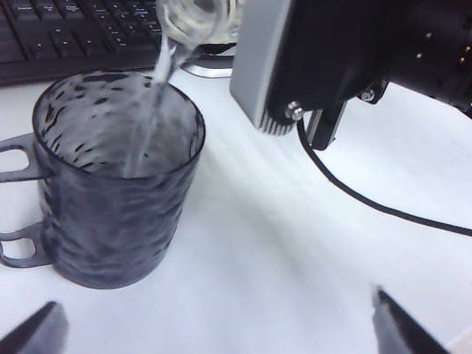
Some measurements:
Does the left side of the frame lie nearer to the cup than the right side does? yes
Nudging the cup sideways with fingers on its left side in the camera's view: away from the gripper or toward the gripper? toward the gripper
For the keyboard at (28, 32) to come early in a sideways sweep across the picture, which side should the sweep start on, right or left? left
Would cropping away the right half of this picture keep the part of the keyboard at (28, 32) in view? yes
